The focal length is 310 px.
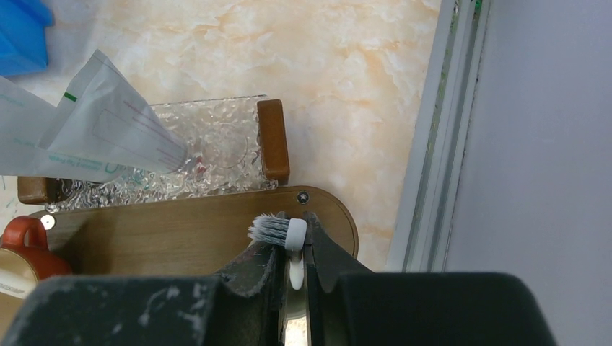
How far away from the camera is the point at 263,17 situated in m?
0.33

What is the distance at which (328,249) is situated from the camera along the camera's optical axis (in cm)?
9.7

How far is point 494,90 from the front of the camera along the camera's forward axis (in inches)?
13.32

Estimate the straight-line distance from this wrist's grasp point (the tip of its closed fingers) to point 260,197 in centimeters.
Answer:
13.2

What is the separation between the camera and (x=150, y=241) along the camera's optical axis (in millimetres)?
265

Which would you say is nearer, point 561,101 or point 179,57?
point 561,101

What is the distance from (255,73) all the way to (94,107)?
0.20 meters

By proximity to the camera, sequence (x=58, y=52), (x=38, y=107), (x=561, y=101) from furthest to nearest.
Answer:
(x=58, y=52) > (x=561, y=101) > (x=38, y=107)

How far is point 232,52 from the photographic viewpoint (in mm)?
320

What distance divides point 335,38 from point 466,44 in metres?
0.16

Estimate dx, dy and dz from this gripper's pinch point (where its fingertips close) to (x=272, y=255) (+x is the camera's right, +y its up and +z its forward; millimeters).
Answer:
(-6, -3, -56)

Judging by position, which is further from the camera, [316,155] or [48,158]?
[316,155]

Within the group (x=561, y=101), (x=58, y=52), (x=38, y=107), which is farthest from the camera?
(x=58, y=52)

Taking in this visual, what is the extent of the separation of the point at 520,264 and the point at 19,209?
1.442ft

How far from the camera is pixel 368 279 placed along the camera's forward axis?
0.04 m

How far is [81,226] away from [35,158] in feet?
0.38

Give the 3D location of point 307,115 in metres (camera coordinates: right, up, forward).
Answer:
(0.001, 0.060, 0.317)

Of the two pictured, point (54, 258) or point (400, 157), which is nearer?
point (54, 258)

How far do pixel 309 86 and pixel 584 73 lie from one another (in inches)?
8.85

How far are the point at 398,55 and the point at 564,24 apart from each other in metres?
0.14

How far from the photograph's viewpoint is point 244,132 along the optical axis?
0.24 m

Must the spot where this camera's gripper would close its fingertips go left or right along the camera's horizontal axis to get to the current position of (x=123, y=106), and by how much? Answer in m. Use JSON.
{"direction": "left", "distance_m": 0.091}

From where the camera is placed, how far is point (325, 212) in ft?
0.91

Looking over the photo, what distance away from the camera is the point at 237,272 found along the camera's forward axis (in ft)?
0.26

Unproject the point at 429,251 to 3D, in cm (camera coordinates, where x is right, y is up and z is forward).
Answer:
(12.8, -8.0, 32.5)

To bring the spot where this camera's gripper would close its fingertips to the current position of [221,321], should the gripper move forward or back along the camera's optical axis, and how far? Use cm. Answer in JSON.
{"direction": "back", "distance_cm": 10.6}

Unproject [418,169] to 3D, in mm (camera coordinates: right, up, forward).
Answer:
(117, 6, 325)
